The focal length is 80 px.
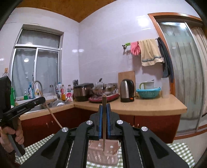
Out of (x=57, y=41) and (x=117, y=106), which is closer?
(x=117, y=106)

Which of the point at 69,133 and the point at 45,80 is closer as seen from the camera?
the point at 69,133

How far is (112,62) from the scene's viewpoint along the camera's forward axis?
1239mm

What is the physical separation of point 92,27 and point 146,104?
1.85 metres

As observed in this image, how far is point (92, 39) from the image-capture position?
4.744ft

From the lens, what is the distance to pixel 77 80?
1.32 metres

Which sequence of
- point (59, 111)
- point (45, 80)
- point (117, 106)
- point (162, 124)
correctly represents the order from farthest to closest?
point (45, 80)
point (59, 111)
point (117, 106)
point (162, 124)

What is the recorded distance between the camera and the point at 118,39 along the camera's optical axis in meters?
1.13

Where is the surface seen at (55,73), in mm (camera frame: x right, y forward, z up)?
(-1033, 1456, 285)

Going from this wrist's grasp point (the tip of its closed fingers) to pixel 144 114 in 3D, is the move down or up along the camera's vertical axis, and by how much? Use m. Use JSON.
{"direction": "down", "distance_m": 0.152}

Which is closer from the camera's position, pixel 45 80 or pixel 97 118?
pixel 97 118

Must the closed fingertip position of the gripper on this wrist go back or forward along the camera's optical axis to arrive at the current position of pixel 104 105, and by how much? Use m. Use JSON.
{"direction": "back", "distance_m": 0.020}

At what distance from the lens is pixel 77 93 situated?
41.43 inches

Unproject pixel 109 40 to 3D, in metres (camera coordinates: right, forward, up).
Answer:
(0.088, 1.231, 0.824)

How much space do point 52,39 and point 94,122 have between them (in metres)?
2.10

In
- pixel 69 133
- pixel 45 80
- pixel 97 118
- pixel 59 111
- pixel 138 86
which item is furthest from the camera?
pixel 45 80

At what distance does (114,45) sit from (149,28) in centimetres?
67.6

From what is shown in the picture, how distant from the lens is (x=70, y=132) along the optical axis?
0.07 m

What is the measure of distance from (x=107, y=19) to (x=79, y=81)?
154.3 cm

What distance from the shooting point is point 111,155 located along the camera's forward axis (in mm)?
233

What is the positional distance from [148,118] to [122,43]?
1117 millimetres

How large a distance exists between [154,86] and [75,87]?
108.5 cm

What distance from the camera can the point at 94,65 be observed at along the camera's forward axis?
57.47 inches

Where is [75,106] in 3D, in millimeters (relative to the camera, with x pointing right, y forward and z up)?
(-361, 929, -236)

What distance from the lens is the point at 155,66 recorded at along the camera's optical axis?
866 millimetres

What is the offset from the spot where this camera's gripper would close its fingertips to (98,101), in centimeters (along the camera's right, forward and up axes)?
(-6.3, 72.8, -12.4)

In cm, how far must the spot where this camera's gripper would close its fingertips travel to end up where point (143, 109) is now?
46.4
